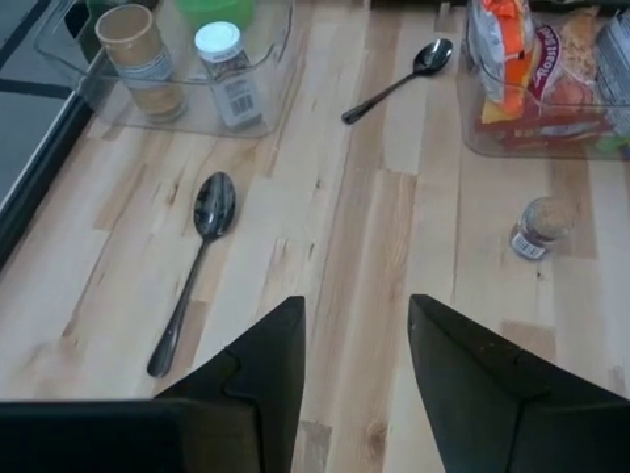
Q1. Give me the range from the camera to the spot at [604, 209]. I need it in millimeters. Return JSON.
A1. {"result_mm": 418}

Q2. What distance is the black spoon @ [196, 268] from the camera at, in millimeters? Return JSON.
A2. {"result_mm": 420}

Q3. From this vantage point, how far off is the spot at [22, 205], in millimeters? Return JSON.
A3. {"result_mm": 456}

Q4. How far is the spot at [626, 187] from where the picture was taken, in millimeters? Return JSON.
A4. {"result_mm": 428}

Q5. the depth at the spot at [215, 42], in millimeters? Return JSON.
A5. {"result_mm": 415}

Q6. Need depth of the spot at [43, 100] from the camera. I need it in millimeters. Return JSON.
A6. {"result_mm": 1792}

Q7. Estimate how far from the lens the spot at [332, 164] is. I need it in millimeters. Return JSON.
A7. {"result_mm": 470}

